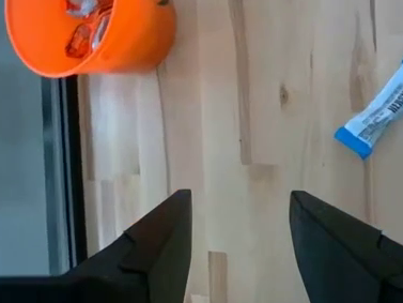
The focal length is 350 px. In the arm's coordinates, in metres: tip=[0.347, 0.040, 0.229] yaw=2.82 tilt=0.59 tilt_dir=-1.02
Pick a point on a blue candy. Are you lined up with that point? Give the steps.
Blue candy: pixel (388, 105)
Going straight down, the gripper lands at: (338, 168)
Error right in the image ≈ 0.042 m
Error up in the image ≈ 0.054 m
Image right, in the arm's axes = (cos(yaw), sin(yaw)) = (cos(2.82), sin(2.82)) = (-0.949, 0.316)
Image up, in the arm's axes = (-sin(yaw), cos(yaw)) = (-0.316, -0.949)
Move = error right × image right + error up × image up = 0.042 × (-0.949, 0.316) + 0.054 × (-0.316, -0.949) = (-0.057, -0.038) m
Target = tip + move = (0.347, 0.040) + (-0.057, -0.038) = (0.290, 0.002) m
Length of the move = √((-0.057)² + (-0.038)²) = 0.069 m
Lined up (within 0.02 m)? 0.069 ≥ 0.02, so no
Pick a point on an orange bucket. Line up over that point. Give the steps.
Orange bucket: pixel (88, 7)
Going straight down, the gripper lands at: (338, 168)
Error right in the image ≈ -0.227 m
Error up in the image ≈ 0.159 m
Image right, in the arm's axes = (cos(yaw), sin(yaw)) = (cos(2.82), sin(2.82)) = (-0.949, 0.316)
Image up, in the arm's axes = (-sin(yaw), cos(yaw)) = (-0.316, -0.949)
Move = error right × image right + error up × image up = -0.227 × (-0.949, 0.316) + 0.159 × (-0.316, -0.949) = (0.165, -0.223) m
Target = tip + move = (0.347, 0.040) + (0.165, -0.223) = (0.512, -0.183) m
Length of the move = √(0.165² + (-0.223)²) = 0.277 m
Lined up before moving (within 0.02 m)? 0.277 ≥ 0.02, so no
